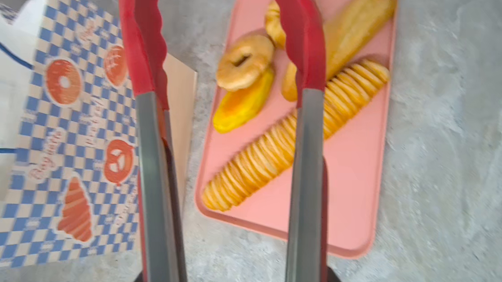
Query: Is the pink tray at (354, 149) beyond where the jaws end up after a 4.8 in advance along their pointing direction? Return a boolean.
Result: True
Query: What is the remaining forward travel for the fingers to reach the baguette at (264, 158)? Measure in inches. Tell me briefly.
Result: 11.7 in in the pointing direction.
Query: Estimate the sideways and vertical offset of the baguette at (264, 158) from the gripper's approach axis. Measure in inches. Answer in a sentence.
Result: The in-plane displacement from the gripper axis to the baguette at (264, 158) amounts to 1.4 in to the right and 6.7 in down.
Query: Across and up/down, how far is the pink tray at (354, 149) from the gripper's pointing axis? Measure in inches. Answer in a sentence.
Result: It's 6.3 in to the right and 5.9 in down in the gripper's frame.
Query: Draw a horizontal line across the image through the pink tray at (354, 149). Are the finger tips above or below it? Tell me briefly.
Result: In the image, the finger tips are below the pink tray at (354, 149).
